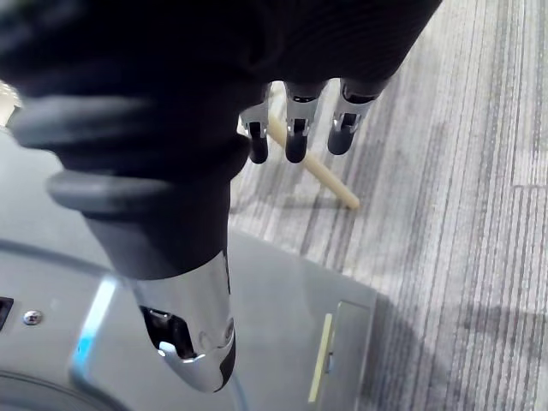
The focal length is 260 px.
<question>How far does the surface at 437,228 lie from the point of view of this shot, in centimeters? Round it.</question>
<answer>About 38 centimeters.</answer>
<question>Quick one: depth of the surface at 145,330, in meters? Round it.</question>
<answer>The depth is 0.16 meters.</answer>
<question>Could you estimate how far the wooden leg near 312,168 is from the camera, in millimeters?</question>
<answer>Looks like 398 millimeters.</answer>
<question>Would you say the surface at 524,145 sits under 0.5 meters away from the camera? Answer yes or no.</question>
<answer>Yes</answer>
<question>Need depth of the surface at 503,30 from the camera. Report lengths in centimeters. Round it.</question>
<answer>Roughly 41 centimeters from the viewpoint.</answer>
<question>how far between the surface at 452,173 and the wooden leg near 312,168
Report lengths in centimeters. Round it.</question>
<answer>Around 21 centimeters, point to point.</answer>
